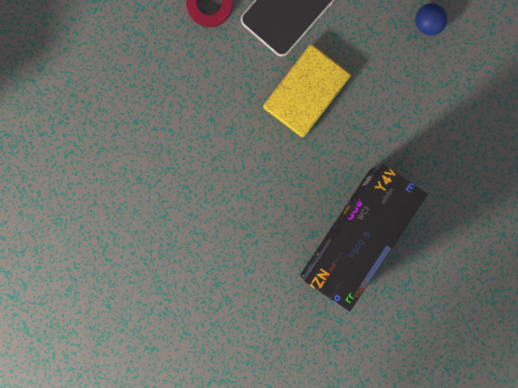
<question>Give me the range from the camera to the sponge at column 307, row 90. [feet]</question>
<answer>5.5 feet</answer>
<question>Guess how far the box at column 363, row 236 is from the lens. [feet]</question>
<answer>5.0 feet</answer>
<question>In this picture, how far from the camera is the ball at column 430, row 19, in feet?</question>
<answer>5.5 feet</answer>
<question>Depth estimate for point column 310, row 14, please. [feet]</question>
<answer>5.6 feet</answer>
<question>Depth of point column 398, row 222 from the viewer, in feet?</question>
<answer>5.0 feet</answer>
